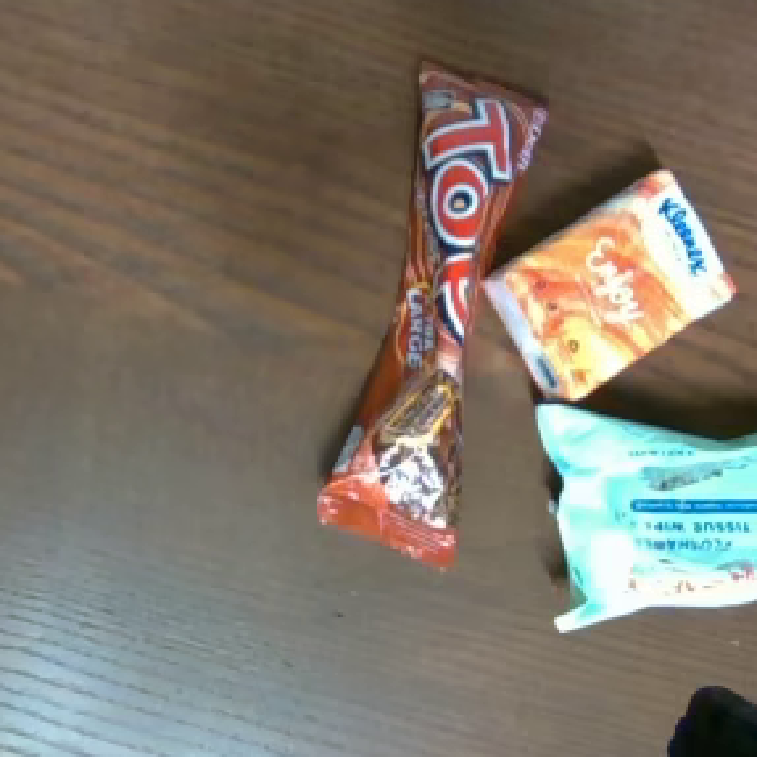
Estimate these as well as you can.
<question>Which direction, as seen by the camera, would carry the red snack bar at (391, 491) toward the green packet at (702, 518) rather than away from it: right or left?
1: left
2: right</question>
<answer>2</answer>
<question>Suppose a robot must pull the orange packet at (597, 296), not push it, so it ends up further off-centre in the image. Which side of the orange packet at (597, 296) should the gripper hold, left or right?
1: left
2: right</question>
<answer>2</answer>
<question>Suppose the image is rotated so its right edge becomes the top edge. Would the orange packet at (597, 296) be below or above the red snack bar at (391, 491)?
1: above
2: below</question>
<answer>1</answer>
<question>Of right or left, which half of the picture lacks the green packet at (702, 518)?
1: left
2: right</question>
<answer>1</answer>
